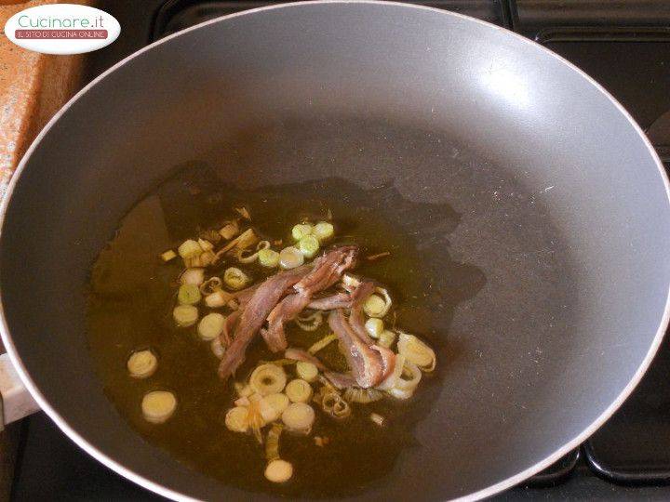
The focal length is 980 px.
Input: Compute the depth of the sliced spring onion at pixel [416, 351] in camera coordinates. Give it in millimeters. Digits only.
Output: 422
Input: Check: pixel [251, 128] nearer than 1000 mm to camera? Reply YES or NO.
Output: YES
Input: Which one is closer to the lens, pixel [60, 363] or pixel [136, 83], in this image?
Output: pixel [60, 363]
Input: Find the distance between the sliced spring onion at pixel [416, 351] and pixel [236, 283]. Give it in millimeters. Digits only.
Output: 86
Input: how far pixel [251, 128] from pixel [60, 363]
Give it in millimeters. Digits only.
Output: 159
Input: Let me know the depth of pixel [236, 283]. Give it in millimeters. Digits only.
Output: 441
